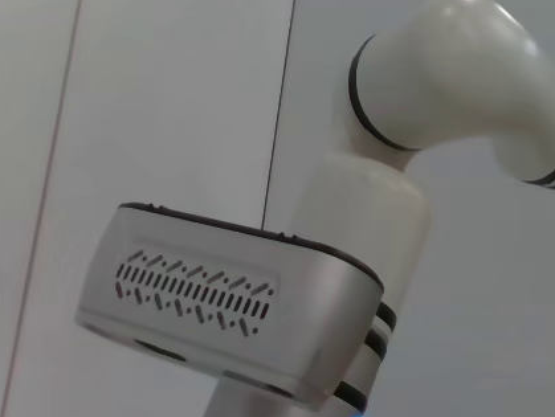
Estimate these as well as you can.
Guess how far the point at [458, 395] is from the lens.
About 91.2cm.
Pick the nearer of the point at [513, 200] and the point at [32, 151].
The point at [32, 151] is closer to the camera.
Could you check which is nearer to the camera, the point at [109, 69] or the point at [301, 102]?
The point at [109, 69] is closest.
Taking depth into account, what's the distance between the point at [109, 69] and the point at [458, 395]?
About 52.5cm apart.
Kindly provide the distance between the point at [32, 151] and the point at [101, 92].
Looks like 9.6cm.
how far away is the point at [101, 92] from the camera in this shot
Depth: 69.9cm.
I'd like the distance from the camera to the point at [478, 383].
Roughly 90.8cm from the viewpoint.
